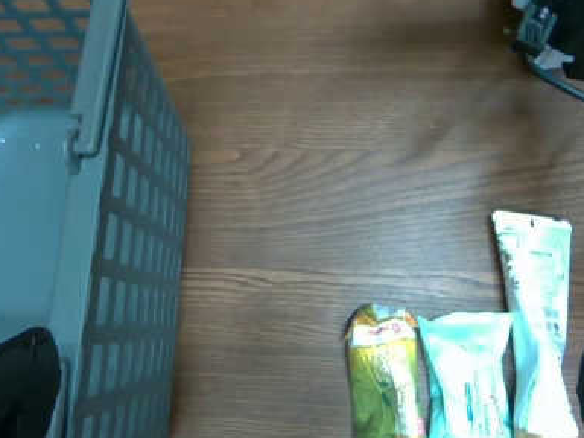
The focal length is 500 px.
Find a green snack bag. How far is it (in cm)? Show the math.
Pixel: (380, 335)
Opposite edges: (351, 383), (416, 377)
Size in the image = √((416 − 351)² + (383 − 377)²) = 65 px
Actual size ≈ 5.7 cm
Depth = focal length × actual size ÷ size in the image = 500 × 5.7 ÷ 65 = 43.8 cm
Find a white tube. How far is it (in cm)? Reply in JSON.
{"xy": [533, 236], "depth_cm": 45.3}
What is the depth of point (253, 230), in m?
0.49
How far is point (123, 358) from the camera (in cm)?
31.0
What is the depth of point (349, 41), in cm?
54.7
